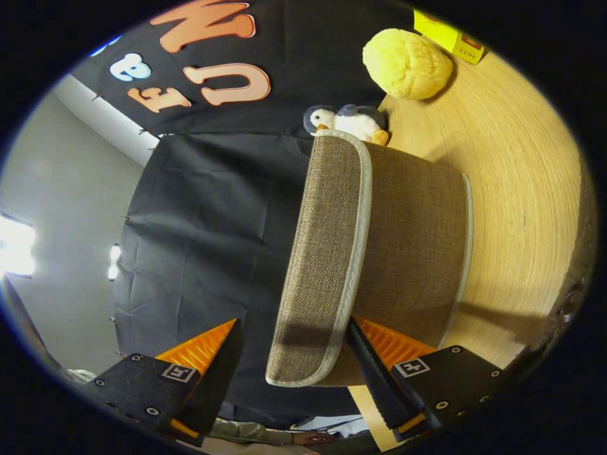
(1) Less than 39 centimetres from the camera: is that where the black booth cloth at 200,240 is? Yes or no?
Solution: no
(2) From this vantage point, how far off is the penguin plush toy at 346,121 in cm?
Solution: 42.9 centimetres
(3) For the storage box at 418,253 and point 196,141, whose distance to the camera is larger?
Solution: point 196,141
